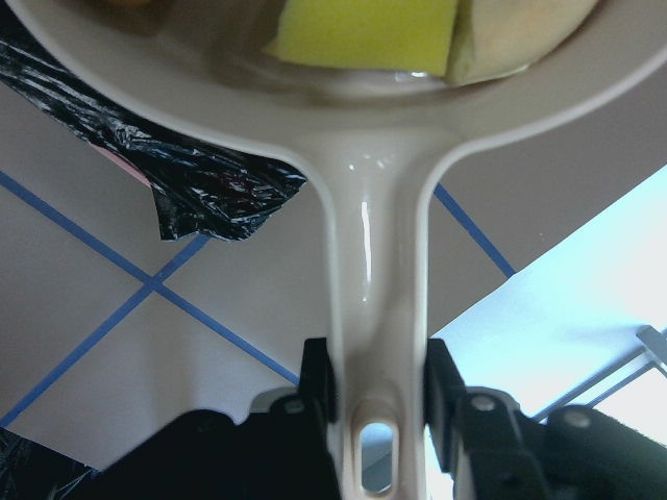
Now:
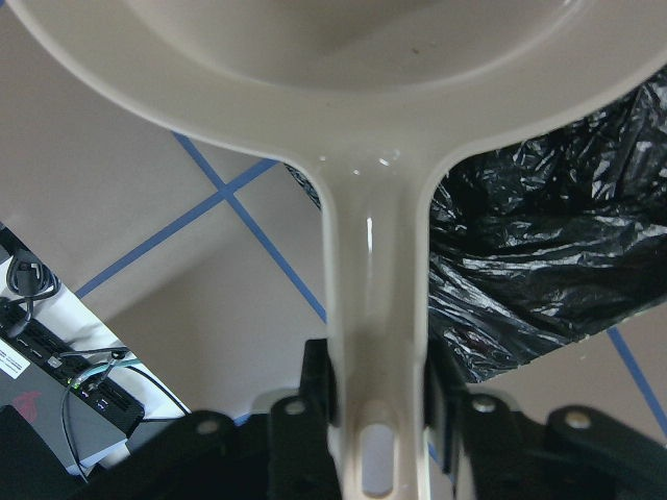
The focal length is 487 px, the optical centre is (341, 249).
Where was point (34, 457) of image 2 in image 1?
out of view
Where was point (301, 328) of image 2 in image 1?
[53, 255]
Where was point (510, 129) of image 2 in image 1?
moved
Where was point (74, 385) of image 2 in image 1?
out of view
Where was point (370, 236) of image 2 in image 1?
moved
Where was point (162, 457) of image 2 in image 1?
on the gripper
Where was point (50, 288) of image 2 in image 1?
out of view
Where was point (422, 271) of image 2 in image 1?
moved
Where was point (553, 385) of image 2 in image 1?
hidden
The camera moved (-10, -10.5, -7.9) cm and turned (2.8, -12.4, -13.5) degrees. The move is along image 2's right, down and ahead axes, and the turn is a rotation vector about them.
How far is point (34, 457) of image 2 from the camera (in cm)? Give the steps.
Same point in image 1: out of view, so can't triangulate
Depth ≈ 54.0 cm
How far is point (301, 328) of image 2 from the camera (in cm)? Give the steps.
Same point in image 1: (53, 255)
Lens distortion: small
With the camera's turn undone = (53, 255) rotated by (-2.8, 12.4, 13.5) degrees = (183, 228)
Shift in x = 183 - 301 = -118 px
Pixels from centre = 183 - 341 = -158 px
Depth = (focal length · move right - pixels from centre · move ahead) / shift = (487 · (-10) - (-158) · (-7.9)) / (-118) = (-4870 - 1248.2) / (-118) = -6118.2 / (-118) = 51.8 cm
